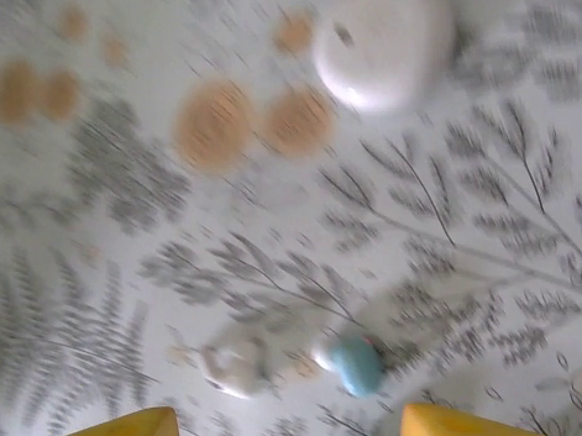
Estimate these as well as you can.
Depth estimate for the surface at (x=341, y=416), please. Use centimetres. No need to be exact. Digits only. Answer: 18
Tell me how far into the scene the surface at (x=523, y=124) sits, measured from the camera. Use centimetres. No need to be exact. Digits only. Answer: 16
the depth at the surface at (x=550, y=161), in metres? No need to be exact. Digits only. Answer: 0.16
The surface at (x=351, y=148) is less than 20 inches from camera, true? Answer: yes
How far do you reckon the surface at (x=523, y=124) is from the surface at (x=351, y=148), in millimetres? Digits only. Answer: 60
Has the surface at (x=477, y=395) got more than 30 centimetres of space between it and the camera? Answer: no
